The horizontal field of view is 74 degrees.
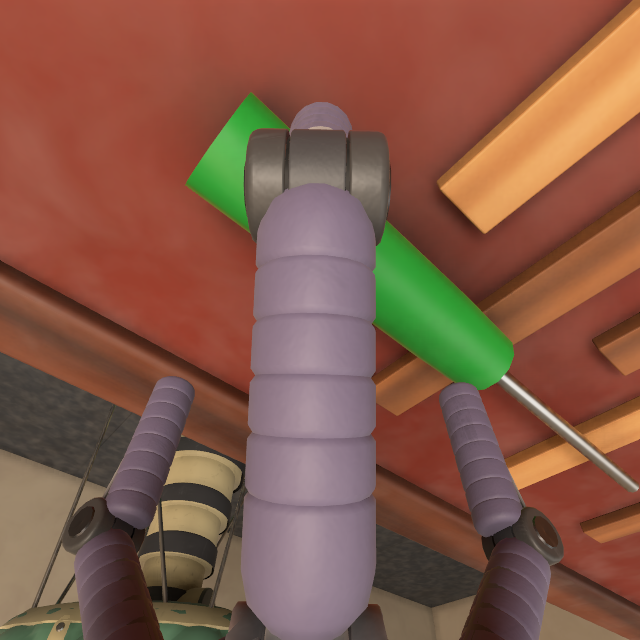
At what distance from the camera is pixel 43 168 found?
160 millimetres

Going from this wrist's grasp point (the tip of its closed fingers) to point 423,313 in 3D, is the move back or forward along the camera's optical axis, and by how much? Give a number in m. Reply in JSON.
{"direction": "forward", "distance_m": 0.021}

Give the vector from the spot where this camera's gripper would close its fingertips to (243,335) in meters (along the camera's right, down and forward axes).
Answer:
(-0.038, 0.006, 0.080)

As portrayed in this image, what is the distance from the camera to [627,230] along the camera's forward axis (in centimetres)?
16.2

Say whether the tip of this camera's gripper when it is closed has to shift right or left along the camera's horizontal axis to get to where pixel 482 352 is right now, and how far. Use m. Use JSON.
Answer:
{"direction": "right", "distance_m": 0.065}

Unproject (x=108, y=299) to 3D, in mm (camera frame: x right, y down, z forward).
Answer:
(-100, -10, 200)

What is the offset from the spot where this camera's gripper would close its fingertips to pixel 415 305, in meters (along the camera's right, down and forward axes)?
(0.035, -0.007, 0.020)

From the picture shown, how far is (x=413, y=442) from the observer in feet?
0.88

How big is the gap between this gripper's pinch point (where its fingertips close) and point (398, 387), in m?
0.10

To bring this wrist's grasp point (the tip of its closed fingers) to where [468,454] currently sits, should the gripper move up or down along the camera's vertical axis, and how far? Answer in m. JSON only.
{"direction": "down", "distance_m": 0.038}

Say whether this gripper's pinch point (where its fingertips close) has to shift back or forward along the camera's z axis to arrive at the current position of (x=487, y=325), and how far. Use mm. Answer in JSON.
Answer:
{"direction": "forward", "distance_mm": 37}

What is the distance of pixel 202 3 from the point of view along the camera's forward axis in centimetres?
12.7

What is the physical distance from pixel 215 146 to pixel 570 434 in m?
0.21

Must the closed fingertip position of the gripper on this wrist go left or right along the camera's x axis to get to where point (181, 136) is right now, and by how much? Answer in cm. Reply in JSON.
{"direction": "left", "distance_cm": 4.9}

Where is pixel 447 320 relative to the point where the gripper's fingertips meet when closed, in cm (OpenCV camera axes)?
(4.8, -0.2, 2.5)

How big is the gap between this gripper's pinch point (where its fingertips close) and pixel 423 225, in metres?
0.07

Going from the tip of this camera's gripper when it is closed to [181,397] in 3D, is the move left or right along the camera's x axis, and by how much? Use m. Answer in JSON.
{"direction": "left", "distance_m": 0.046}

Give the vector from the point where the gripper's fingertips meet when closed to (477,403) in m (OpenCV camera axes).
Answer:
(0.052, 0.025, 0.006)
